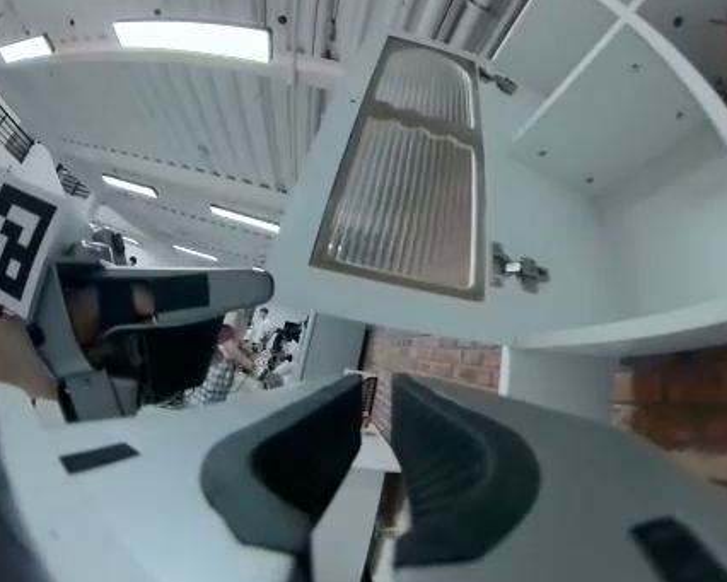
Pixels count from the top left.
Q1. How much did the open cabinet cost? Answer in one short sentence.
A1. The photo can't show what the cabinet cost, so I can't tell.

Q2. At what distance from the camera does the point at x=306, y=360 appear, in cm? Roughly is fine.
A2. 239

Q3. How far back from the point at x=591, y=93 is the point at x=574, y=255 along the optical axis, in cm? Roughly is fine.
A3. 13

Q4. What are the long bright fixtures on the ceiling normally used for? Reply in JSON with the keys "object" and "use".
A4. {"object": "ceiling lights", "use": "lighting up the room"}

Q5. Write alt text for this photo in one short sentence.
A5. A gripper with dark fingers points towards an open white cabinet with a ribbed panel in its door, in a large room with a brick wall.

Q6. What's the camera's distance to the point at x=279, y=75, in cm? Roughly is fine.
A6. 126

Q7. Estimate depth: the door at x=410, y=188. [cm] Roughly is fine.
A7. 31

